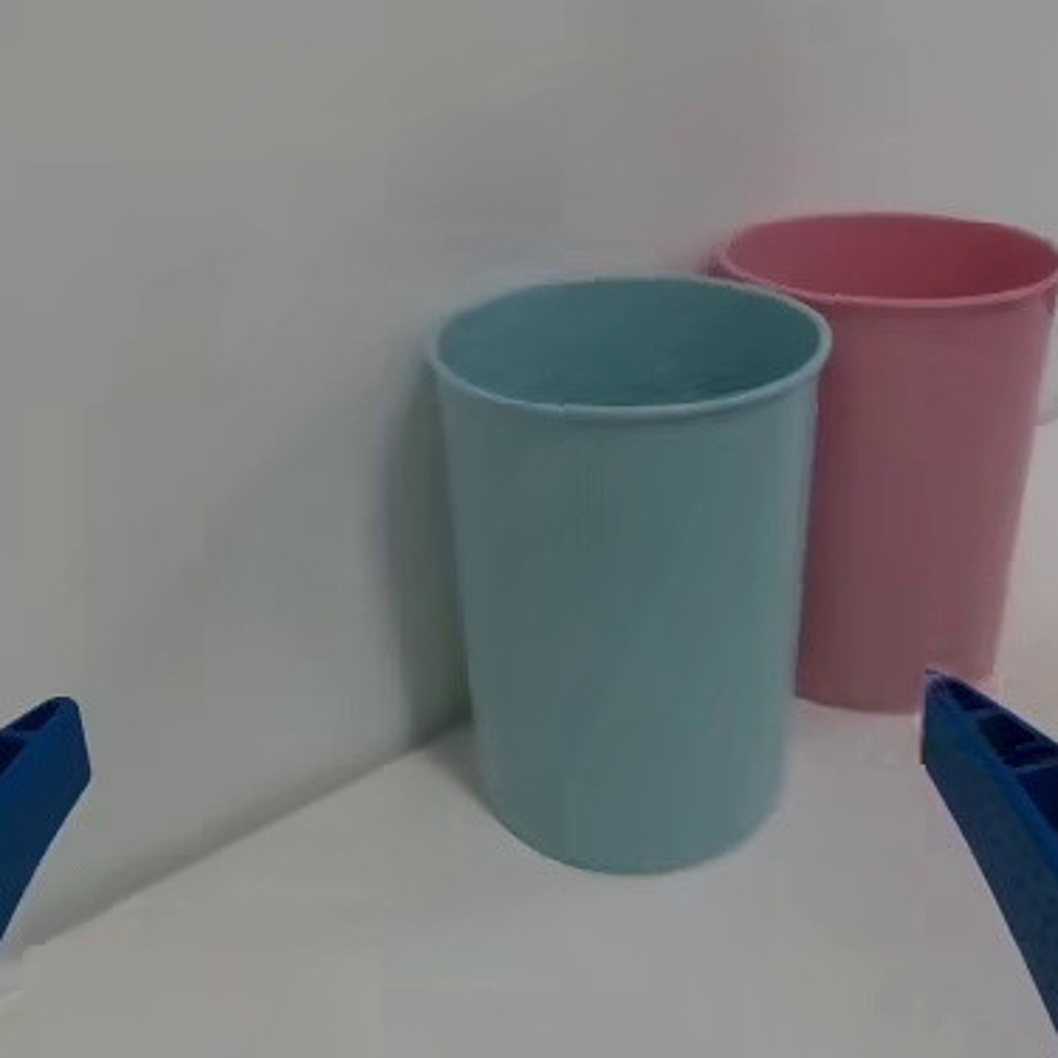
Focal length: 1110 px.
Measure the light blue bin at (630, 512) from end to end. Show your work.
Real size: about 26.5 cm
Edge pixels: (630, 280), (630, 870)
Size in pixels = 870 - 280 = 590 px
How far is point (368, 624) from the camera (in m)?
0.529
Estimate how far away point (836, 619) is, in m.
0.556
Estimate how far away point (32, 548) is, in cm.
42.4
